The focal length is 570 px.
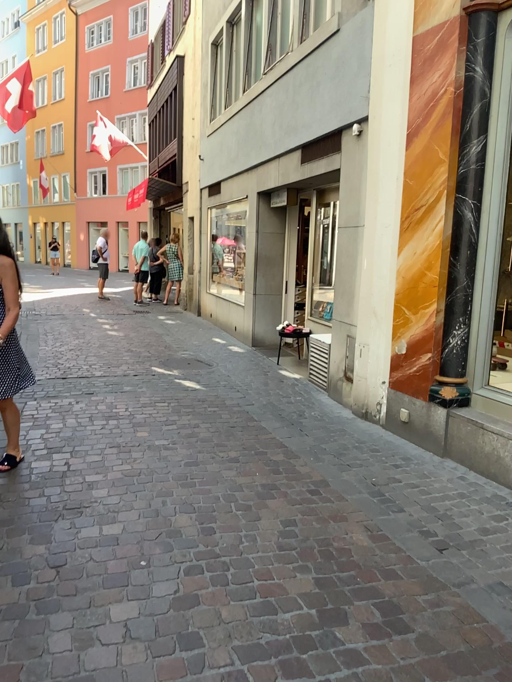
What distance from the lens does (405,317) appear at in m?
4.30

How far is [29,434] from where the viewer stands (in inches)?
162

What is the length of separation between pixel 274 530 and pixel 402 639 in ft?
3.00

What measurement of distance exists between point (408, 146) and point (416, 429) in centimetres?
210

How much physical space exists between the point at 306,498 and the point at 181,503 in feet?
2.38

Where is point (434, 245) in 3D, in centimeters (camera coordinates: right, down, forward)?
(128, -68, 409)

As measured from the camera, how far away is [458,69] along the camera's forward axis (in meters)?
3.87

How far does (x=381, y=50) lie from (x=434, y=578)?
3.85 meters

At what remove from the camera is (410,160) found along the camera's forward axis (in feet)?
13.7

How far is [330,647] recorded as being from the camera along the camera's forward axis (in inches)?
80.3

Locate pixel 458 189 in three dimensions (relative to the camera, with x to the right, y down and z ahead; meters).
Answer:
(1.42, -1.05, 4.00)

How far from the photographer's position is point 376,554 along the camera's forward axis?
2.70m

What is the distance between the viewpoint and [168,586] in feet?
7.73

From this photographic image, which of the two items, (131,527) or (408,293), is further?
(408,293)

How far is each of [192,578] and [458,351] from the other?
2623 mm

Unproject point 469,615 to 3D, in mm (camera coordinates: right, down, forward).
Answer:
(850, 1108, 2277)

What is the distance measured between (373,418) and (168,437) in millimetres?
1781

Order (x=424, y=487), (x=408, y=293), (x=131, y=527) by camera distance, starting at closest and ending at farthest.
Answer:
(x=131, y=527)
(x=424, y=487)
(x=408, y=293)

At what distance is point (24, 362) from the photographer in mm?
3500

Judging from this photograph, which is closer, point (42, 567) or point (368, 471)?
point (42, 567)

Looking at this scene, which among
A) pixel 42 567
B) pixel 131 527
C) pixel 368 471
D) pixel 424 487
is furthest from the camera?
pixel 368 471

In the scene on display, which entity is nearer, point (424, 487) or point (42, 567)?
point (42, 567)

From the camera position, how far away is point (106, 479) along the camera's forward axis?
3406 mm
